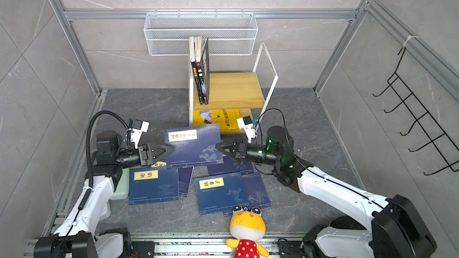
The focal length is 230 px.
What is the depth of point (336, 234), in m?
0.59
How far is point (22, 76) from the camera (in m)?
0.74
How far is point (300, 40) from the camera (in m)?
1.05
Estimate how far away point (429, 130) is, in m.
0.68
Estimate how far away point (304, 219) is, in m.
0.82
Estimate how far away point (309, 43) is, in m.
1.07
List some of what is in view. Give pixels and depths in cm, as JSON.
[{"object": "black wolf cover book", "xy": [206, 89], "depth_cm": 83.4}, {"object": "yellow plush toy red dress", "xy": [247, 225], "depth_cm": 73.0}, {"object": "black wire hook rack", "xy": [419, 128], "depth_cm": 69.1}, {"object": "blue book", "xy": [218, 196], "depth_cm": 86.6}]
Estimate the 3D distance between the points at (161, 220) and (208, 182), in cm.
21.4
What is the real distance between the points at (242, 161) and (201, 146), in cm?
13.7
